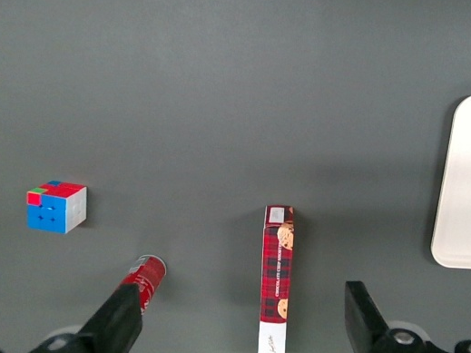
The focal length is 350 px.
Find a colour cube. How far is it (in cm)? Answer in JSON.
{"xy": [57, 206], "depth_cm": 49.3}
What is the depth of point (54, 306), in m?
0.59
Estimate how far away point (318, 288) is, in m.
0.57
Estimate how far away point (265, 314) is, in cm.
47.9
